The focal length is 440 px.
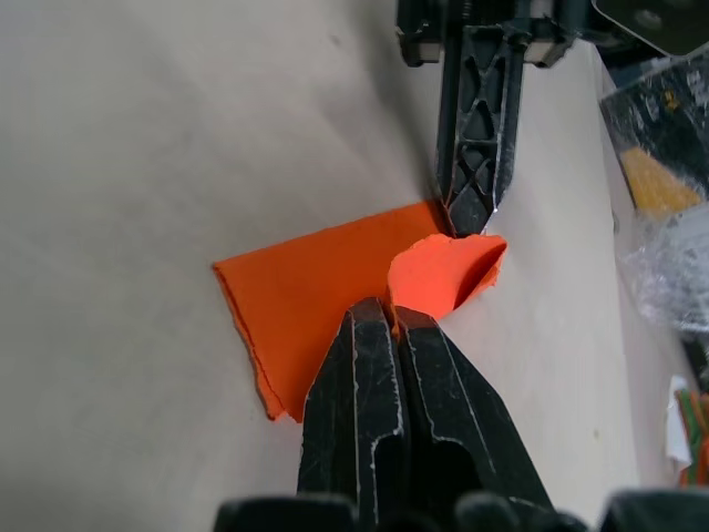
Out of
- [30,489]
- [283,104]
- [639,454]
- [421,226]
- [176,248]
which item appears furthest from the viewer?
[639,454]

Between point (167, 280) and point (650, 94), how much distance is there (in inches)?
18.65

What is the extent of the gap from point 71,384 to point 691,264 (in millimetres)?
395

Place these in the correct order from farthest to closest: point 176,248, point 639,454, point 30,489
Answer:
1. point 639,454
2. point 176,248
3. point 30,489

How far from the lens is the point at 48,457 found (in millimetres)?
67

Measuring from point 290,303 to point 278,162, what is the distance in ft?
0.127

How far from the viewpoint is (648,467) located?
254 millimetres

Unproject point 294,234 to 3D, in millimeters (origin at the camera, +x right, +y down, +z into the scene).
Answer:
(-16, -8, 113)

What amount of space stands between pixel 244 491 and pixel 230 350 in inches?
1.12

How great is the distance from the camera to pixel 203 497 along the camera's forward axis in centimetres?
8.2

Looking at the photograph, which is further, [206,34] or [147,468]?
[206,34]

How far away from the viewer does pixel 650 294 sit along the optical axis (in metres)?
0.317

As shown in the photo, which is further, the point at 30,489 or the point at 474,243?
the point at 474,243

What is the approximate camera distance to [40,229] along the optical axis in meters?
0.073

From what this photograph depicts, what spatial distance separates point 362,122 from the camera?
0.149 m

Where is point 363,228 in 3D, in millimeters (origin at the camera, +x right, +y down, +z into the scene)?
(2, -11, 133)

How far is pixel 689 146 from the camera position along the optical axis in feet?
1.271

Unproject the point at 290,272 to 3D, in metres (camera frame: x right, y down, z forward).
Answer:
(-0.016, 0.002, 0.109)

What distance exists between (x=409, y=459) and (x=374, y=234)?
8.3 centimetres

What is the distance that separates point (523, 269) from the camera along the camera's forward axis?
0.195 metres

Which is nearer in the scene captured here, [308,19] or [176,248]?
[176,248]

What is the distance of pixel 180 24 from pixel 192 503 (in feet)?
0.349

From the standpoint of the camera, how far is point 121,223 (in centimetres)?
8.4
